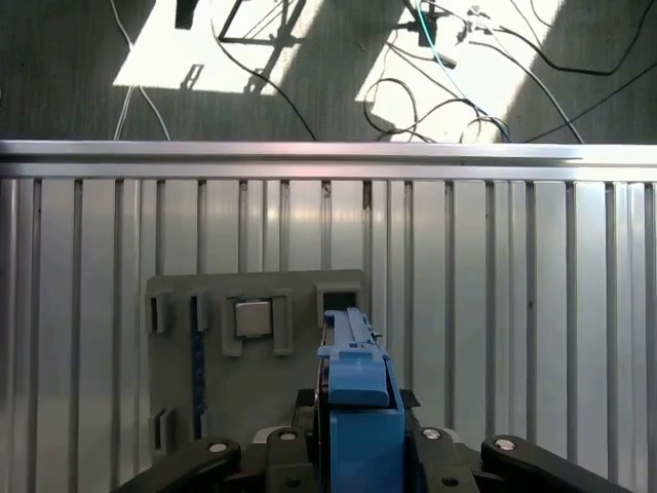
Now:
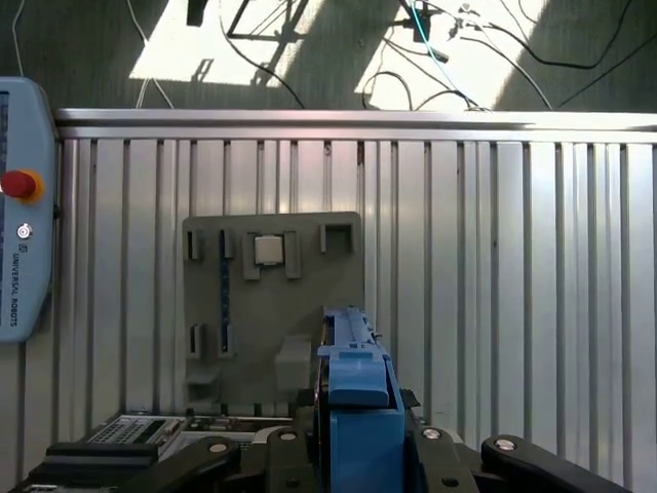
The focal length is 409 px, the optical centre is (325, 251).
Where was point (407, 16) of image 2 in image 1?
[411, 19]
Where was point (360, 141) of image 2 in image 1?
[367, 180]
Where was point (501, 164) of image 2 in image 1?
[539, 208]
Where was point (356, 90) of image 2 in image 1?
[357, 99]
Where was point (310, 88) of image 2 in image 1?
[308, 97]
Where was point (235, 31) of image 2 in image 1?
[227, 34]
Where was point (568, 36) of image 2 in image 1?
[584, 40]
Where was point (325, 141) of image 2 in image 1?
[323, 180]
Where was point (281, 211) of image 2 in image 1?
[269, 267]
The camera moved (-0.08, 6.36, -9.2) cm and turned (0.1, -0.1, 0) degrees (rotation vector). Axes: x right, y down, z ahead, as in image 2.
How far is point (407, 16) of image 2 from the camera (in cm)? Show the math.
In image 1: (411, 19)
Lens distortion: small
With the camera's turn undone = (411, 19) rotated by (-0.1, 0.1, 0) degrees = (412, 20)
Parallax in x = 412 - 407 = 5 px, too small to triangulate
Depth ≈ 134.2 cm
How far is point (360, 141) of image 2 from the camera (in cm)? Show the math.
In image 1: (367, 180)
Lens distortion: small
With the camera's turn undone = (367, 180) rotated by (-0.1, 0.1, 0) degrees = (368, 181)
Parallax in y = 181 - 141 = 40 px
Pixels from centre = 181 - 251 = -70 px
Depth = (focal length × move down - pixels from centre × move ahead) / parallax = (409 × 6.36 - (-70) × (-9.2)) / 40 = (2601.24 - 644) / 40 = 1957.24 / 40 = 48.9 cm
